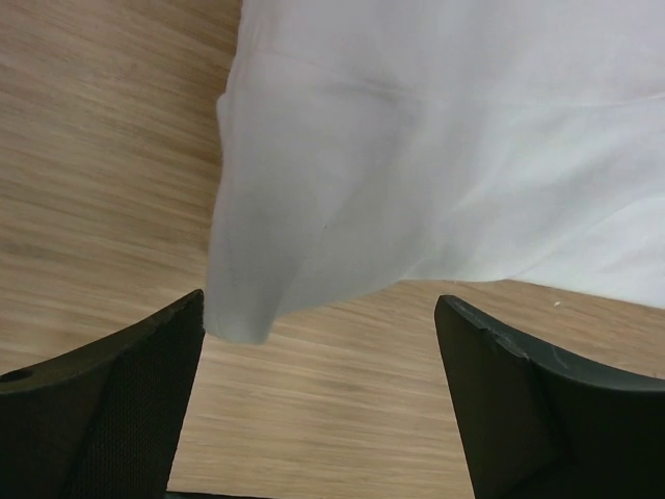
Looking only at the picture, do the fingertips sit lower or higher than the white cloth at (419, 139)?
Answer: lower
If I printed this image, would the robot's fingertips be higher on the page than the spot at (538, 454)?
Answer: yes
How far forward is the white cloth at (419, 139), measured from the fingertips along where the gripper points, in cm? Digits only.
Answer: 3.9
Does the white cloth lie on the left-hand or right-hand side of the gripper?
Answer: right
